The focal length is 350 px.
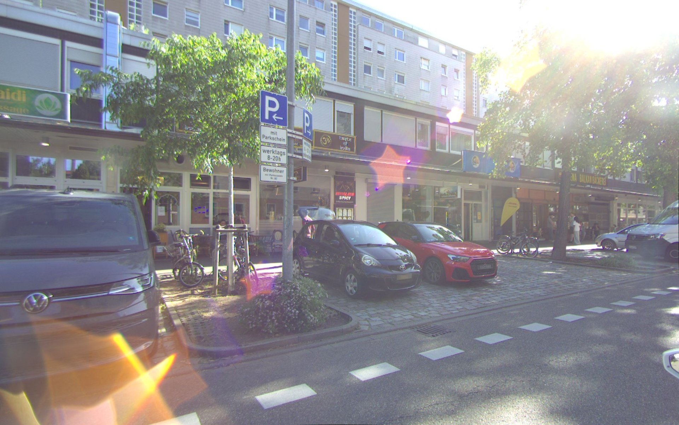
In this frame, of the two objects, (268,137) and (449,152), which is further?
(449,152)

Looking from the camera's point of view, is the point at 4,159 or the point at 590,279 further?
the point at 4,159

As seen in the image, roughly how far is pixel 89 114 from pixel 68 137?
4.97ft

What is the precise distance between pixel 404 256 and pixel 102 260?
16.0 feet

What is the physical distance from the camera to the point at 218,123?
24.4ft

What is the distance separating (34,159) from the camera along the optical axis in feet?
33.6

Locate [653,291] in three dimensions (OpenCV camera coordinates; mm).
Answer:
(6759, 1585, 7552)

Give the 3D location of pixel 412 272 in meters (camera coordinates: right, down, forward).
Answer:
(1.37, 1.08, 6.82)

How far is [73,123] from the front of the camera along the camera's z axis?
8.99 meters

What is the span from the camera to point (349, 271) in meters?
6.77

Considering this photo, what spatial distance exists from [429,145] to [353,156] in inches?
203

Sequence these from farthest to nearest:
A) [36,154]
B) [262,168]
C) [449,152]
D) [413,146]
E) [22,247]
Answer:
[449,152] > [413,146] > [36,154] > [262,168] > [22,247]

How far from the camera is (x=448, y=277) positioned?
7.95 metres

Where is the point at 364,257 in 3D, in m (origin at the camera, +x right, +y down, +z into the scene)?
(0.44, 0.80, 6.77)

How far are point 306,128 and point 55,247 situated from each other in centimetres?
344

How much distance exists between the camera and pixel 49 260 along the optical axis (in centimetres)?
317

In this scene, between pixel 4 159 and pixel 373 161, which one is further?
pixel 373 161

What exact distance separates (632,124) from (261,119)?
19665 millimetres

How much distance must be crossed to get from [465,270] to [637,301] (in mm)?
3114

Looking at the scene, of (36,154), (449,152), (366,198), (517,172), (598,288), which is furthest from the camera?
(517,172)

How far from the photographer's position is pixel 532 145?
45.6 ft

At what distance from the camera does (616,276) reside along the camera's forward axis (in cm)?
949

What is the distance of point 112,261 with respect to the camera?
3433 mm
